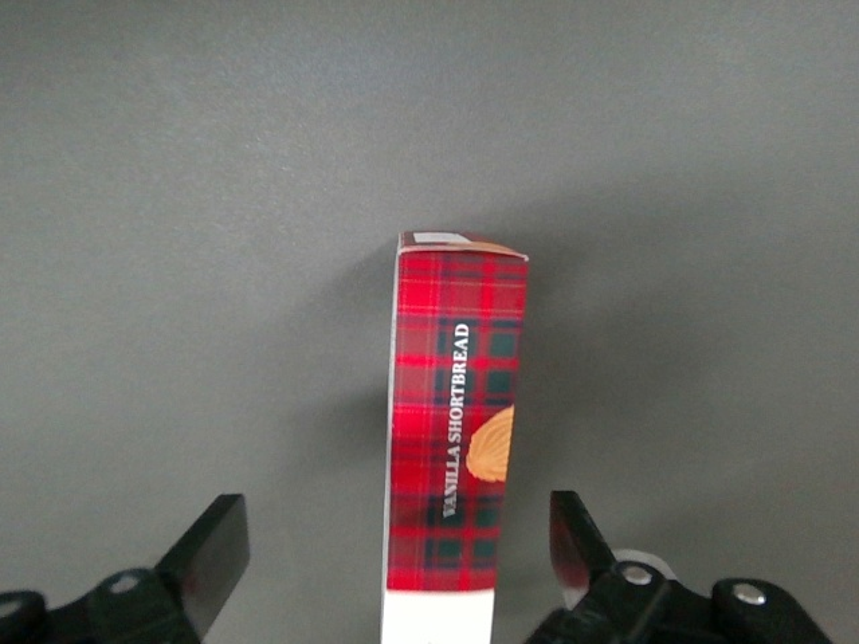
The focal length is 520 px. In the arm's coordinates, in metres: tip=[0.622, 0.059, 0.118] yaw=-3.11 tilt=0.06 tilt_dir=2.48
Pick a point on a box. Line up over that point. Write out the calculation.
Box: at (393, 518)
Spot straight below the gripper: (395, 478)
Gap right in the picture ~ -0.001 m
Gap up in the picture ~ -0.016 m
Picture right, in the arm's axes = (cos(yaw), sin(yaw)) = (cos(-3.11), sin(-3.11)) = (-1.000, -0.032)
Picture up, in the arm's axes = (-sin(yaw), cos(yaw)) = (0.032, -1.000)
Move = gap right * picture right + gap up * picture up = -0.001 * (-1.000, -0.032) + (-0.016) * (0.032, -1.000) = (0.000, 0.016) m
Target = tip + move = (0.622, 0.059) + (0.000, 0.016) = (0.622, 0.075) m
Distance to move = sqrt(0.000**2 + 0.016**2) = 0.016 m
Lined up before moving (within 0.02 m)? 0.016 < 0.02, so yes
